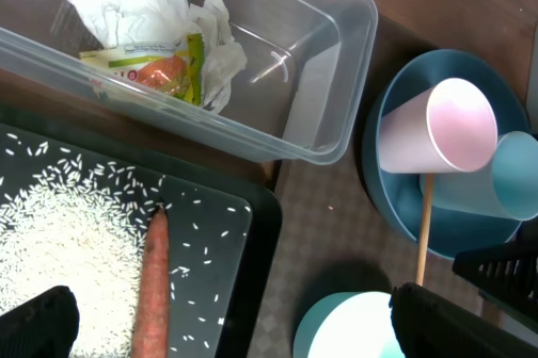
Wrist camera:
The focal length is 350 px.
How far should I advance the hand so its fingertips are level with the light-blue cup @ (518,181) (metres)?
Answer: about 0.214 meters
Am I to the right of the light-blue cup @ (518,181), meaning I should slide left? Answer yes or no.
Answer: no
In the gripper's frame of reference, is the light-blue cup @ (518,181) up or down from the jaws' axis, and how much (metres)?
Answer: 0.068 meters down
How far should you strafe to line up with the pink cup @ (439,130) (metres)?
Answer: 0.172 meters to the right
